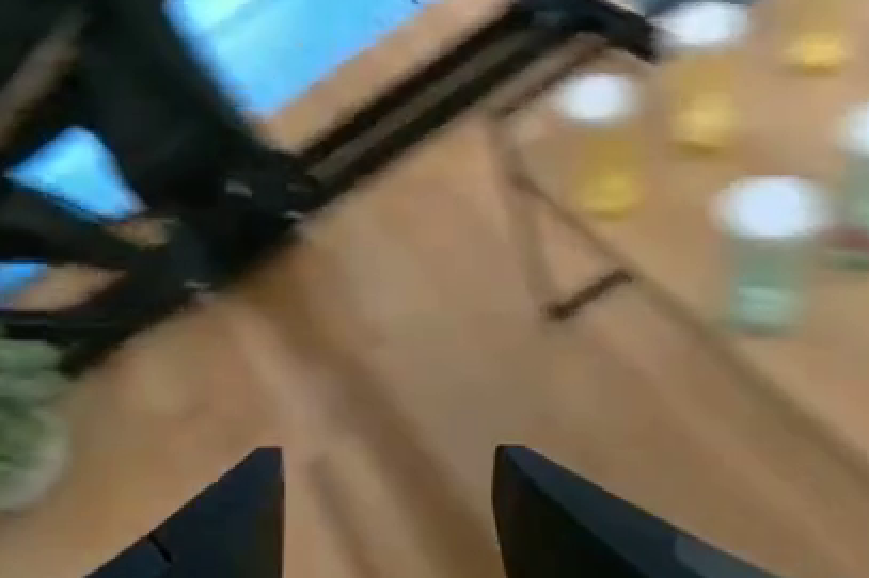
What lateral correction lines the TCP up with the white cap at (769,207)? right by 12.9 centimetres
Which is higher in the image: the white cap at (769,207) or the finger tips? the white cap at (769,207)
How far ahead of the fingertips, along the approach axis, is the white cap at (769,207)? about 12.7 centimetres
